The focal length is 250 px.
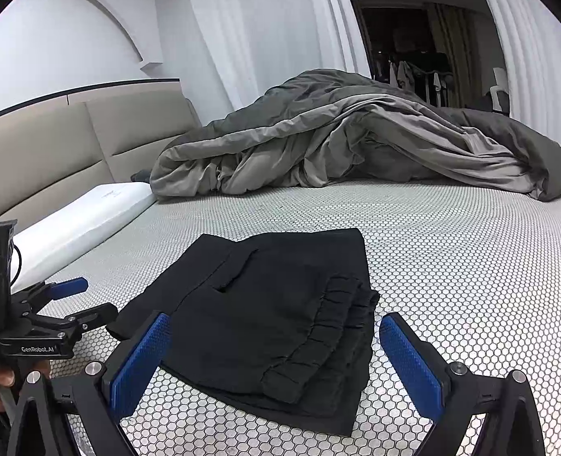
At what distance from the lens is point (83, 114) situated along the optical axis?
0.981 meters

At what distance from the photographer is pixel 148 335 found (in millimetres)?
86

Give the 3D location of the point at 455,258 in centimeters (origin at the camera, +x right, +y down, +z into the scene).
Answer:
(25.5, 4.0, 29.7)

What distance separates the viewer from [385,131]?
1.861 feet

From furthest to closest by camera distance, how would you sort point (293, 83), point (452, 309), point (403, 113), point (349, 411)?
point (293, 83), point (403, 113), point (452, 309), point (349, 411)

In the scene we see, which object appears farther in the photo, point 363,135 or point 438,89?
point 438,89

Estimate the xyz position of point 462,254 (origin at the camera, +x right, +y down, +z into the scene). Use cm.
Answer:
(27.2, 3.6, 30.0)

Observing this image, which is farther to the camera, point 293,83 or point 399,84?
point 399,84

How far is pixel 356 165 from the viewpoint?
0.698 m

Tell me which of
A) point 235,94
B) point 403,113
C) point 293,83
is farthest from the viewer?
point 235,94

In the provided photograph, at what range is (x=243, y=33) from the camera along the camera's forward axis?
144.8cm

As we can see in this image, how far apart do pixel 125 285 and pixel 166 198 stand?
0.557 m

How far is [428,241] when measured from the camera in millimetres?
350

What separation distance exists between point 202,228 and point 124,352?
0.546 m

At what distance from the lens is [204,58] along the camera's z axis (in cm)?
164.6

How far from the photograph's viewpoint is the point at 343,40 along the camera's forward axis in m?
1.276

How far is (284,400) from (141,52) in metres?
2.311

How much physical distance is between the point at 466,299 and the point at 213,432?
304mm

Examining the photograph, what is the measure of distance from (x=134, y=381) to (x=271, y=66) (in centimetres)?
195.2

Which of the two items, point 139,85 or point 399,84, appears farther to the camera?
point 399,84

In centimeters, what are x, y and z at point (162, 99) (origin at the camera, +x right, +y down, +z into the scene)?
(-89.3, -100.4, 159.8)

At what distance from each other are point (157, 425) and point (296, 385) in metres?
0.144

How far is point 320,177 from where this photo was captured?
707mm
